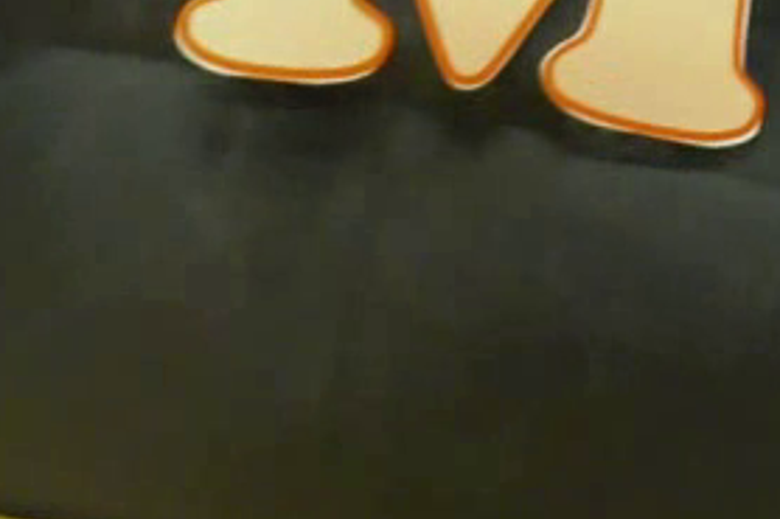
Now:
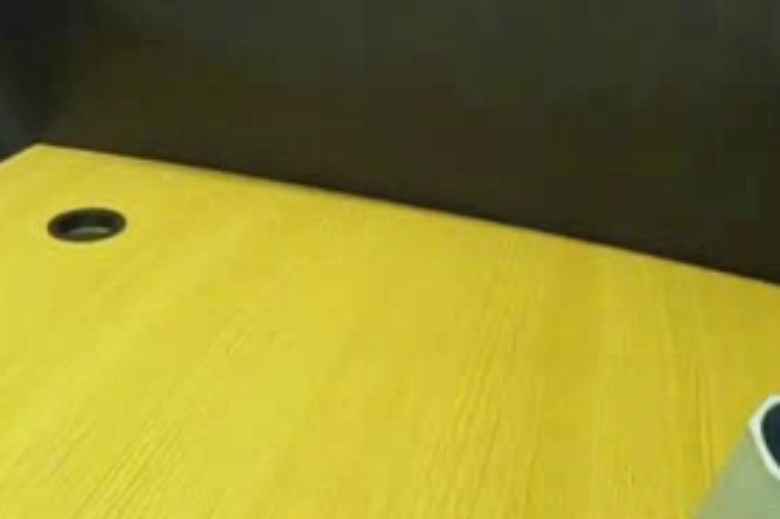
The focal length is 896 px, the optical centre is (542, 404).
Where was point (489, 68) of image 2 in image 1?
[134, 363]
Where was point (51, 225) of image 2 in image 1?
out of view
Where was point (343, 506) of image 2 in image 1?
out of view
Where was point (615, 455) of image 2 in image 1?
out of view
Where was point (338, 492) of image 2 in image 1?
out of view
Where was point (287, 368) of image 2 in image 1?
out of view
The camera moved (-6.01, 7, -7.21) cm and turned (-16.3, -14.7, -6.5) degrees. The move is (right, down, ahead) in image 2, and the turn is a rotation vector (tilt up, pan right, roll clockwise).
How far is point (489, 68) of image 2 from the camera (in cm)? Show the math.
Match in image 1: (134, 363)
Lens distortion: too large to triangulate
Estimated depth ≈ 56.0 cm
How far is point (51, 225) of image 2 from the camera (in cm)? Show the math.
Match in image 1: out of view, so can't triangulate
Estimated depth ≈ 51.5 cm
